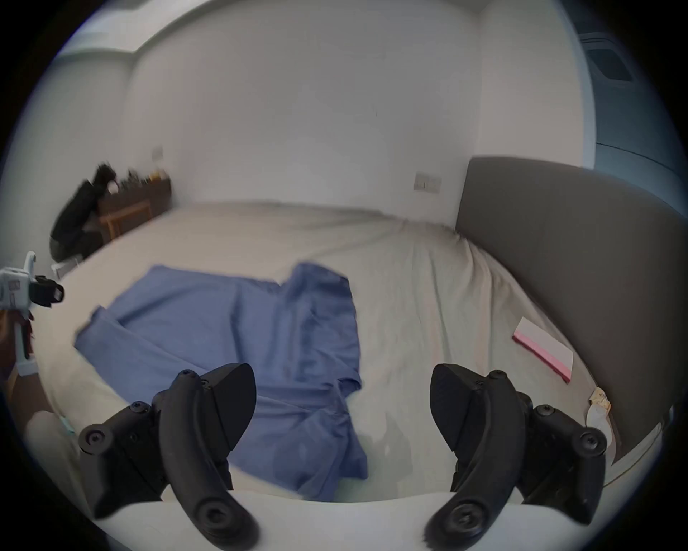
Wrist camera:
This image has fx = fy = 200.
Work out how far the surface at (228,177) is from the surface at (300,348). Round it.
=> Looks like 1.39 m.
Work out how far the surface at (396,376) is from the surface at (305,182). Round it.
=> Looks like 1.22 m.
Work out how far the surface at (383,424) is from the surface at (356,193). Round it.
=> Looks like 1.22 m.
How far from the camera would you say the surface at (383,424) is? Round it.
=> 0.23 m or so.
Nearer to camera: the surface at (228,177), or the surface at (300,348)?
=> The closer one is the surface at (300,348).
Where along the depth axis is the surface at (305,182), counting from the camera? Round it.
=> Looks like 1.19 m.
Ranking the surface at (356,193) and the surface at (237,309) by distance from the camera, which comes out farther?
=> The surface at (356,193), by depth.
What distance separates the surface at (396,376) from the camera? Round it.
=> I'd estimate 0.30 m.
